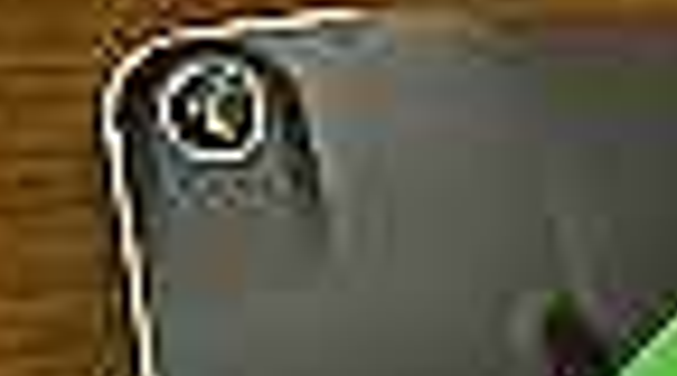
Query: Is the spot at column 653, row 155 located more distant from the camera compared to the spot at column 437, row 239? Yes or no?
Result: Yes
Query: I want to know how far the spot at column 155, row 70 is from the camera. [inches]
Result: About 18.9 in from the camera.
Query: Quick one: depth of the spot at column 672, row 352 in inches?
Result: Depth: 5.6 in.
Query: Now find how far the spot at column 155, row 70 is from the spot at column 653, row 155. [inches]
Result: 12.2 in
